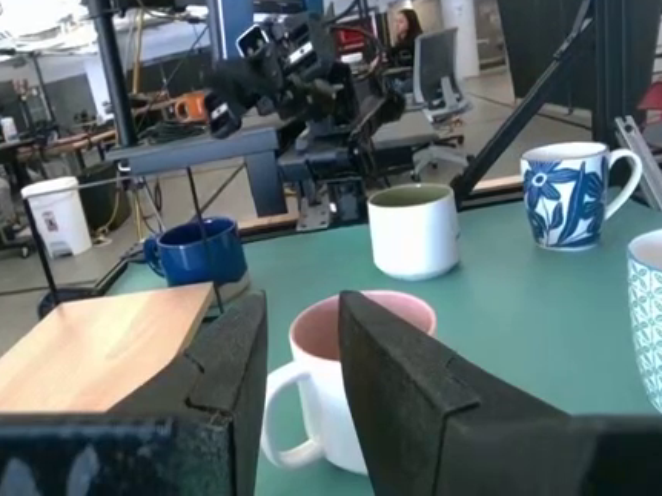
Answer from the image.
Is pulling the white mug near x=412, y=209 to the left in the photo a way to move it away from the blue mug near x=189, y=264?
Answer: no
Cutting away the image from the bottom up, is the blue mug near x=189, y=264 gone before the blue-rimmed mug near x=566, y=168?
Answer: yes
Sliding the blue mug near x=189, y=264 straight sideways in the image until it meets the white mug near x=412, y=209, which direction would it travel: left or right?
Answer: right
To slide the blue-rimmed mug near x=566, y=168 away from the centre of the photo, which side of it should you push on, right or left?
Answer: left
